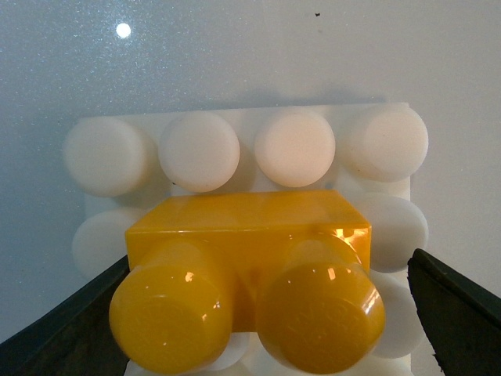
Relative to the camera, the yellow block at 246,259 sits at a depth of 7.4 centimeters.
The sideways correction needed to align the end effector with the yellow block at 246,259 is 1.0 centimeters to the left.
